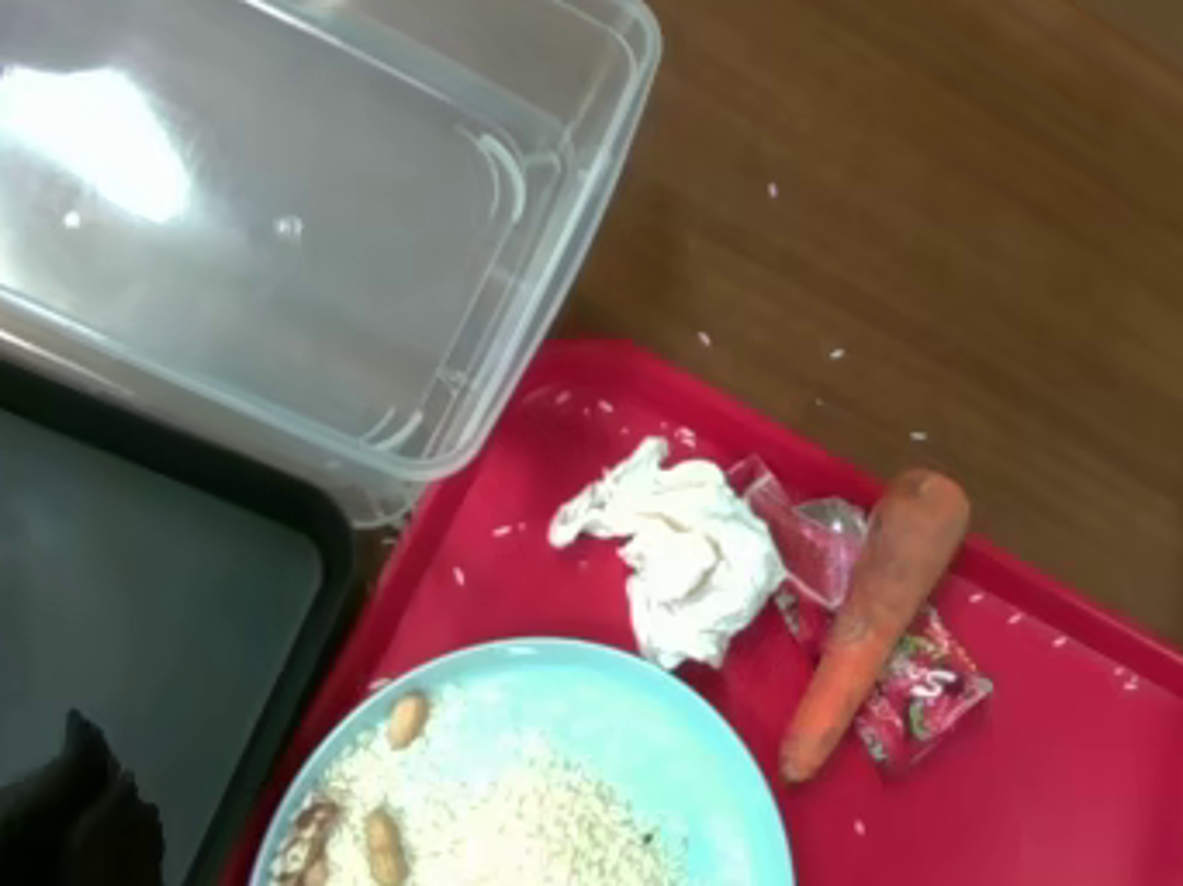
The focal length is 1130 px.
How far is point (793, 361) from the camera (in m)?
0.485
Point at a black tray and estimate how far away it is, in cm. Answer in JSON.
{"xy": [140, 482], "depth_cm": 38.6}
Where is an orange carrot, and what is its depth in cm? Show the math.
Pixel: (921, 513)
Endpoints: (789, 781), (942, 475)
Size in pixels = √((942 - 789)² + (781 - 475)²) = 342 px
Real size ≈ 13.0 cm
Distance = focal length · real size / size in pixels = 1130 · 13.0 / 342 = 43.0 cm
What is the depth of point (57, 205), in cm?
40.4
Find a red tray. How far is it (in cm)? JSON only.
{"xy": [1008, 873], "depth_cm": 44.8}
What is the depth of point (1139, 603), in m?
0.507
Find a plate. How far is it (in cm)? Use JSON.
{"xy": [575, 697], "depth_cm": 40.6}
